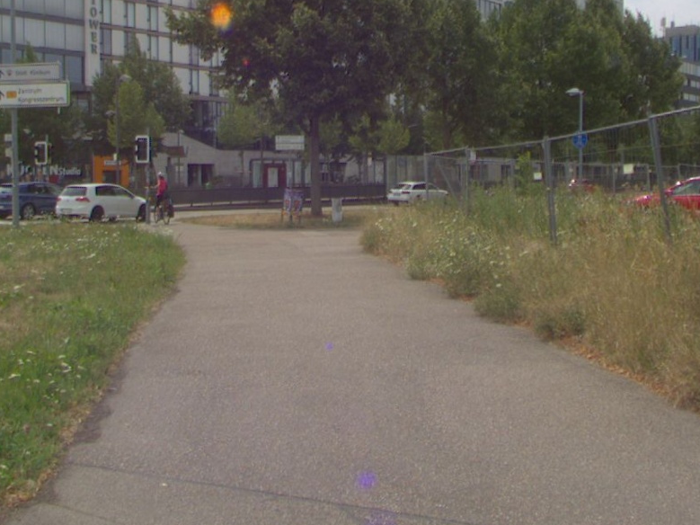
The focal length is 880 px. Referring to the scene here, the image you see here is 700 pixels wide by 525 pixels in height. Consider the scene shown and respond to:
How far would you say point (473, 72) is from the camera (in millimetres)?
40605

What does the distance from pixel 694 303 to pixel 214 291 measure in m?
6.78

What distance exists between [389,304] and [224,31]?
21.1 metres

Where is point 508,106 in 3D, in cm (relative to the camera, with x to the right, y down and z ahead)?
(719, -691, 4075)

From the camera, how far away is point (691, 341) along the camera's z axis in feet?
18.6

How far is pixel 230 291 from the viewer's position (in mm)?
11913

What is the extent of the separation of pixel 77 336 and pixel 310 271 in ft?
22.8

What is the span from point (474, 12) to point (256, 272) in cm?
3020

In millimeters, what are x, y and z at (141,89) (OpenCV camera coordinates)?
(-13675, -10851, 56320)

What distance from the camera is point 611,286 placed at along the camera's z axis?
8505mm

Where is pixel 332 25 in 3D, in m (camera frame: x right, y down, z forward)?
(-0.64, -8.20, 31.29)

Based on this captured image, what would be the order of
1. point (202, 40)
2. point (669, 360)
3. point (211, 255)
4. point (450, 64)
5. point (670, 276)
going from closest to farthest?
1. point (669, 360)
2. point (670, 276)
3. point (211, 255)
4. point (202, 40)
5. point (450, 64)

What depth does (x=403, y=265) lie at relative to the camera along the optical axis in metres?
15.0

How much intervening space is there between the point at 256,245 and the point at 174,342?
1214 cm

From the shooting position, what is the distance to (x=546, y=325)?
26.2 ft

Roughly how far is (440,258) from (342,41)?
1772 centimetres

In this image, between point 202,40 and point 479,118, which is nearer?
point 202,40

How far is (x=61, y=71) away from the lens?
2496cm

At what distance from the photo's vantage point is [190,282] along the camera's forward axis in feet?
43.5

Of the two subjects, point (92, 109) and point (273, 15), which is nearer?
point (273, 15)

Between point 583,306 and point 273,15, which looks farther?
point 273,15

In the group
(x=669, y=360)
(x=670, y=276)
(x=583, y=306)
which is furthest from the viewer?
(x=583, y=306)

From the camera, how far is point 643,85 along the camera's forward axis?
190ft
